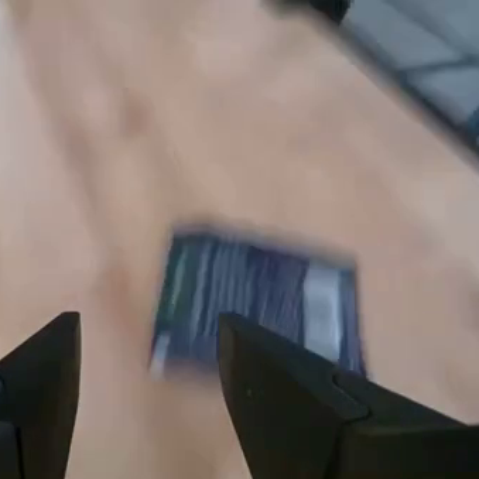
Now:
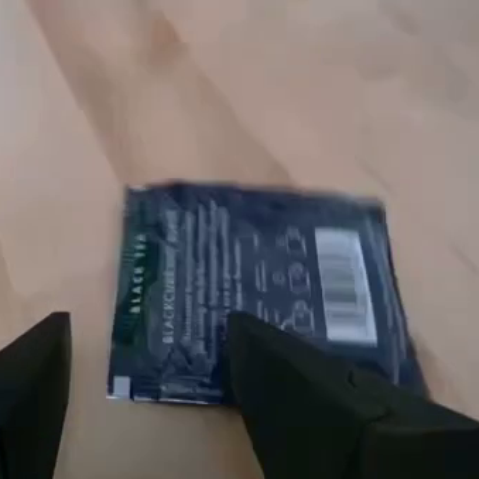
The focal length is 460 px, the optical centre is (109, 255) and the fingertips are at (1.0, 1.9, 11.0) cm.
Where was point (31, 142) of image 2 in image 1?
[29, 183]
